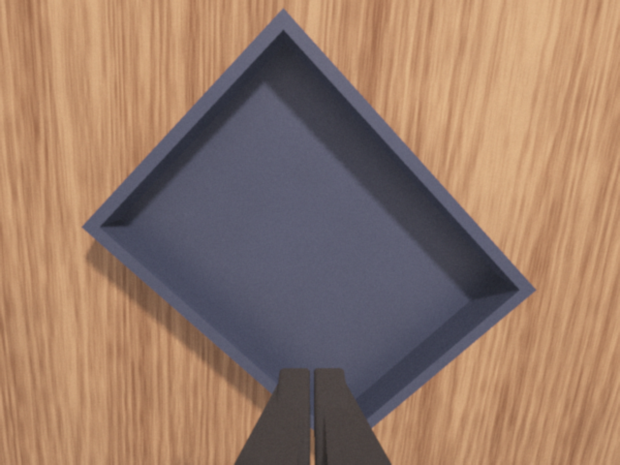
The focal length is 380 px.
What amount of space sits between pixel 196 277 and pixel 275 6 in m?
0.19

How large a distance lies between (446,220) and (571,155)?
0.10 meters

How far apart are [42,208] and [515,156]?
0.33m

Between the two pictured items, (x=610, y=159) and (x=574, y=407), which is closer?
(x=610, y=159)

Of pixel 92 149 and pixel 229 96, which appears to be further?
pixel 92 149

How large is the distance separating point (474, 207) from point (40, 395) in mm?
357

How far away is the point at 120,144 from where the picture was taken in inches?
10.18

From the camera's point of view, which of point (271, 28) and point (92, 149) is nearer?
point (271, 28)

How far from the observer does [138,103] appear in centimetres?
25.3

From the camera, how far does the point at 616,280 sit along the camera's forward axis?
286 millimetres

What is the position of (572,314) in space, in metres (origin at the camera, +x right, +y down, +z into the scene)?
(0.199, 0.062, 0.291)

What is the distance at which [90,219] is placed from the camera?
23.8 centimetres

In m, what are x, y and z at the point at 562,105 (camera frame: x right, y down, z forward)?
(0.170, -0.086, 0.259)

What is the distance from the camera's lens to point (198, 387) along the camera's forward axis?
29.8 cm

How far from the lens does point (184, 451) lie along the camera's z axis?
310 millimetres

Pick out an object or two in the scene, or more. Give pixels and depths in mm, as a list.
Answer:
- tray (307, 232): 271 mm

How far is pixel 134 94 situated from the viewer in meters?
0.25

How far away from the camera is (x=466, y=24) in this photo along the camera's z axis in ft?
0.81
